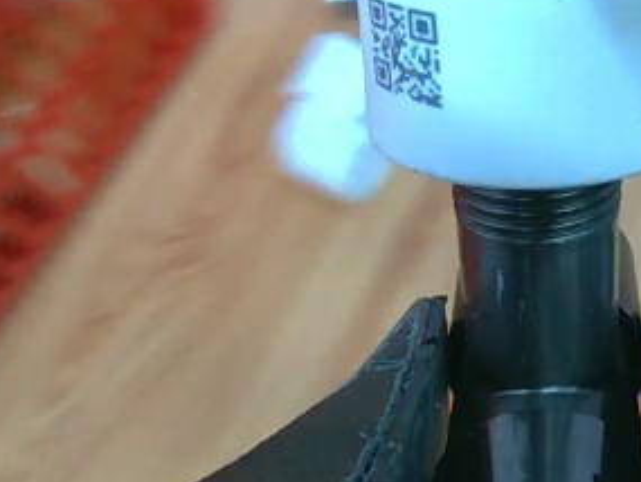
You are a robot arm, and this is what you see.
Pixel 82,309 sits 0.447 meters from the camera.
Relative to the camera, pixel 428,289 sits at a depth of 0.397 meters.
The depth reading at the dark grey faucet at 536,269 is 0.109 meters.
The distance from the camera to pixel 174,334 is 0.429 meters.
